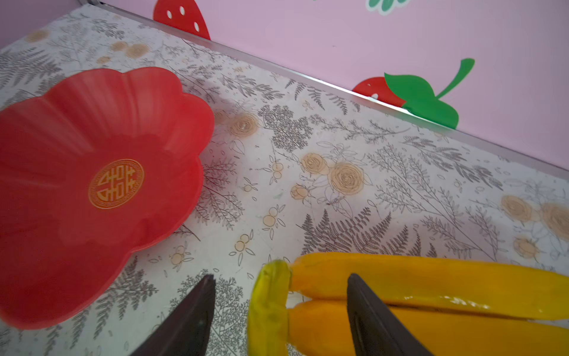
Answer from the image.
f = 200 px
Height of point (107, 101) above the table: 3.1 cm
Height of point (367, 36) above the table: 5.9 cm
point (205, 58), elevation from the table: 0.0 cm
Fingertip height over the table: 9.7 cm
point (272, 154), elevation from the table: 0.0 cm
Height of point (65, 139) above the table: 1.8 cm
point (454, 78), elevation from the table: 4.3 cm
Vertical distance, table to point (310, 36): 4.0 cm
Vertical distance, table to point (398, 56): 4.8 cm
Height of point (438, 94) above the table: 2.0 cm
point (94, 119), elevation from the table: 2.0 cm
